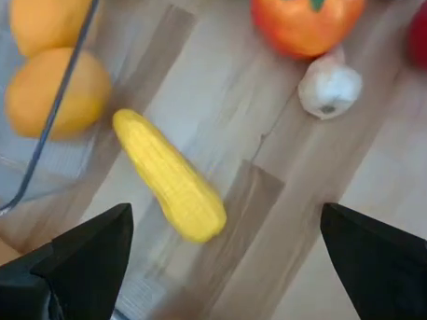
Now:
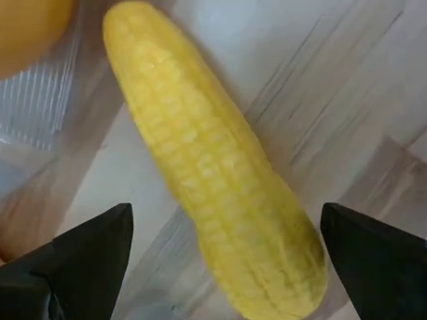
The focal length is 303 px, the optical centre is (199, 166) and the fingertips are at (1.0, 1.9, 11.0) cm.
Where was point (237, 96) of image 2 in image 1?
[176, 145]
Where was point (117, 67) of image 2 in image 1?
[120, 133]
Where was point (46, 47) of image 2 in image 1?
[83, 127]
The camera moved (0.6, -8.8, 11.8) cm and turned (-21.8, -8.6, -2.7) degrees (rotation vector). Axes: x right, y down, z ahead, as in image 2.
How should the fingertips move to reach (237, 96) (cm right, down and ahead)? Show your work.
Match in image 1: (176, 145)
Lens distortion: small
Without the rotation = (176, 145) rotated by (21.8, 8.6, 2.7) degrees = (226, 19)
Shift in y = 19 - 96 = -77 px
Pixels from centre = 19 - 166 = -147 px
Depth = (focal length * move down - pixels from centre * move ahead) / shift = (303 * (-8.8) - (-147) * 11.8) / (-77) = (-2666.4 - (-1734.6)) / (-77) = -931.8 / (-77) = 12.1 cm
Right of the camera = (x - centre x) * depth / focal length = (237 - 199) * 12.1 / 303 = 1.5 cm
Down from the camera = (y - centre y) * depth / focal length = (96 - 166) * 12.1 / 303 = -2.8 cm
From the fingertips = (right, down, depth) - fingertips = (1.5, -2.8, 12.1) - (1.0, 1.9, 11.0) = (0.5, -4.7, 1.1) cm
Between the fingers? no
